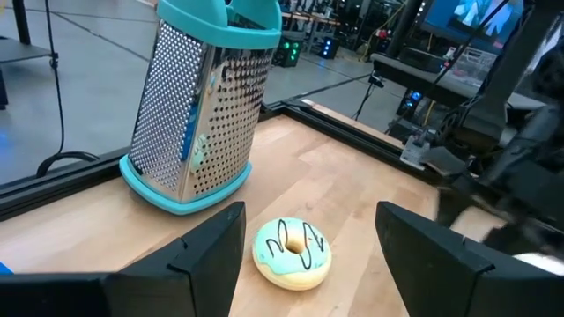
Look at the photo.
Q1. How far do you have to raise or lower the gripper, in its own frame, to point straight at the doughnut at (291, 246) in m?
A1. Nudge it 0.128 meters down.

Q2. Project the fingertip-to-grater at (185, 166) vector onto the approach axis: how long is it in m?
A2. Something like 0.167 meters.

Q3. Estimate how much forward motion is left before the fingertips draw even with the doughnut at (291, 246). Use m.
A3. Approx. 0.151 meters.

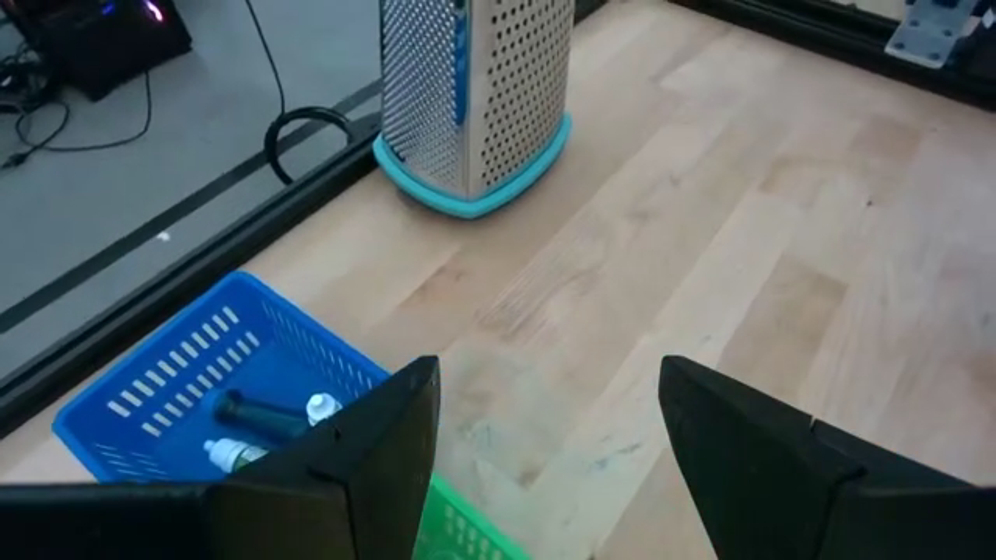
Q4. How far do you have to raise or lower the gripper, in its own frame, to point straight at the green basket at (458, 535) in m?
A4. Nudge it 0.137 meters down.

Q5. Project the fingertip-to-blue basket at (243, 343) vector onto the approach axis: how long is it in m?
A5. Something like 0.180 meters.

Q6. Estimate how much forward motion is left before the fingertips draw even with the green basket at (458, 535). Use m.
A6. Approx. 0.086 meters.

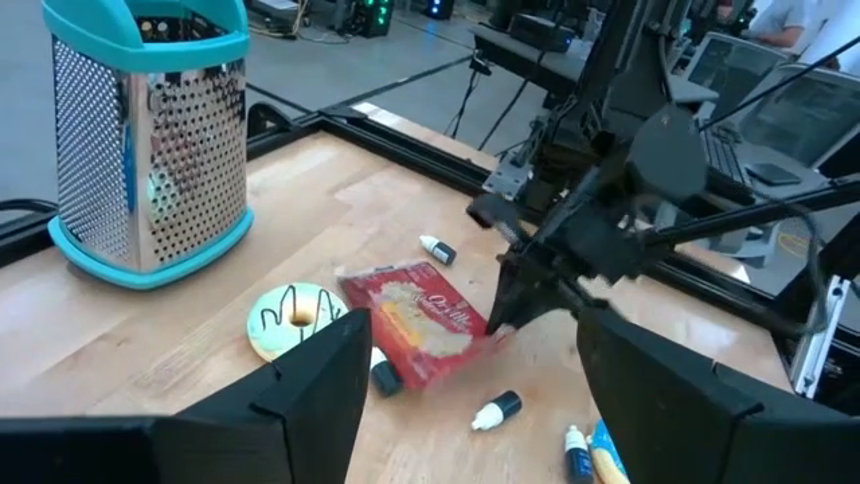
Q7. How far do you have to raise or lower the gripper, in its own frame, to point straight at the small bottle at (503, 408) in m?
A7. Nudge it 0.192 meters down.

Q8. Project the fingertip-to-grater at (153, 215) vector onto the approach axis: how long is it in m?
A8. Something like 0.221 meters.

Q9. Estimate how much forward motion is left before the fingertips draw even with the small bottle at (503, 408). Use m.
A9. Approx. 0.196 meters.

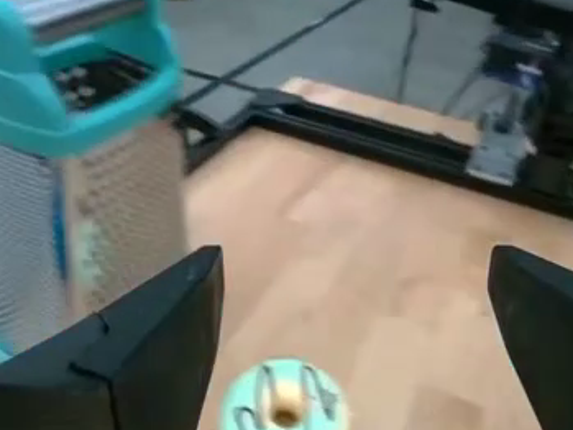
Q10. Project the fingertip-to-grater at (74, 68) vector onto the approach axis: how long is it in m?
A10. Something like 0.241 meters.

